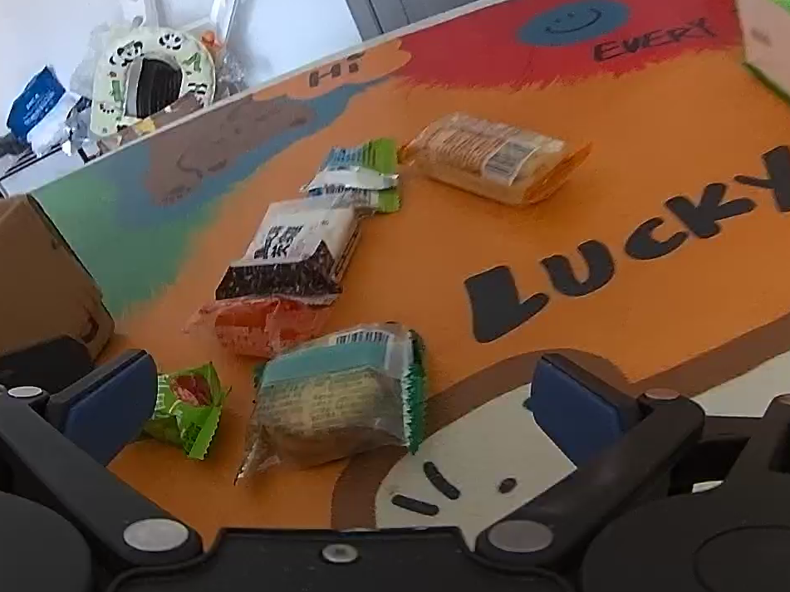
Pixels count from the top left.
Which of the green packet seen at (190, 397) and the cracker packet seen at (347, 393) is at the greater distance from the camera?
The green packet.

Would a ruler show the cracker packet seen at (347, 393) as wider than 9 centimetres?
No.

